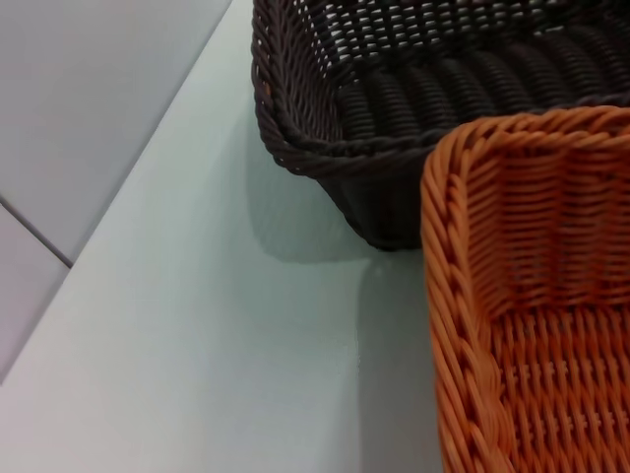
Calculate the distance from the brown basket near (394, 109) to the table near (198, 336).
about 26.4 cm
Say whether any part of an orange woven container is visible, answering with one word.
Yes
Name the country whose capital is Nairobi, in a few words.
Kenya
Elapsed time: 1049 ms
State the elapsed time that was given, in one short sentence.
The elapsed time is 1049 ms.
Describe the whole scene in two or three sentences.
Two empty-looking woven baskets, one dark brown and one orange, sit on a smooth, pale surface. Both are cut off by the edges of the photo. Light grey panels with a visible seam fill the upper left.
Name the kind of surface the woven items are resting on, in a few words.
A smooth, pale surface
